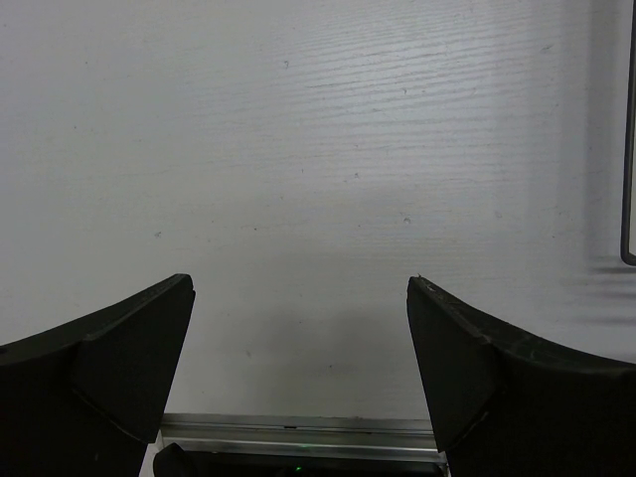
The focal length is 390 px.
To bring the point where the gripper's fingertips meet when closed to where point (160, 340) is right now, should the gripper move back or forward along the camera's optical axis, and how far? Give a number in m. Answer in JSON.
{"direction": "back", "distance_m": 0.028}

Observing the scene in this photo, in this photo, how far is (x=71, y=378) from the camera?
0.078 metres

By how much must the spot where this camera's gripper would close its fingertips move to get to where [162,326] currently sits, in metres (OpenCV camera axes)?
(-0.042, 0.010, -0.026)

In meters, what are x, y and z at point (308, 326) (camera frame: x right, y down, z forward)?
(-0.001, 0.056, 0.261)

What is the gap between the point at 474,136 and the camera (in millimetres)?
229

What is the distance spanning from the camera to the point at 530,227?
0.230m

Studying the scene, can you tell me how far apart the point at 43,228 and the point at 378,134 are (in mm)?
253

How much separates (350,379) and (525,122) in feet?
0.629

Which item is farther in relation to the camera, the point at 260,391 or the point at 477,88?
the point at 260,391

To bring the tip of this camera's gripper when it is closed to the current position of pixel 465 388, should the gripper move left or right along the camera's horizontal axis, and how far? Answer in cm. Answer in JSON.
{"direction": "right", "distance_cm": 4.2}

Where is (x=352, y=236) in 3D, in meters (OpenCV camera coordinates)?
(0.027, -0.004, 0.249)

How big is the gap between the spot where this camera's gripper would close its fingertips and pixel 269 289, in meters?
0.117

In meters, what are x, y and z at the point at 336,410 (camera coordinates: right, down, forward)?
(0.018, 0.115, 0.266)

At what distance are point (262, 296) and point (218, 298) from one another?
0.032 m

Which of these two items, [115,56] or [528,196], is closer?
[528,196]

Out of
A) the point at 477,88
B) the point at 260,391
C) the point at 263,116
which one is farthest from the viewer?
the point at 260,391

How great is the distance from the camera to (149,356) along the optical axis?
0.114 meters

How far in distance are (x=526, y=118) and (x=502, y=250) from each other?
3.07 inches

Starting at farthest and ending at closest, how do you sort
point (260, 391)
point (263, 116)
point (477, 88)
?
point (260, 391) → point (263, 116) → point (477, 88)

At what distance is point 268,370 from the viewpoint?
0.887 feet

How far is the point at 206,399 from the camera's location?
11.10 inches

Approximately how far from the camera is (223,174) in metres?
0.259

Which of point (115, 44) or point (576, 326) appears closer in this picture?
point (576, 326)

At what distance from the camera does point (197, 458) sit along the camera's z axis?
28.6cm

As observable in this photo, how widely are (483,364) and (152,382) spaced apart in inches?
3.61

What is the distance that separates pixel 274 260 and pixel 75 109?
0.178 meters

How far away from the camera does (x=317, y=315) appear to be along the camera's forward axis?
25.9cm
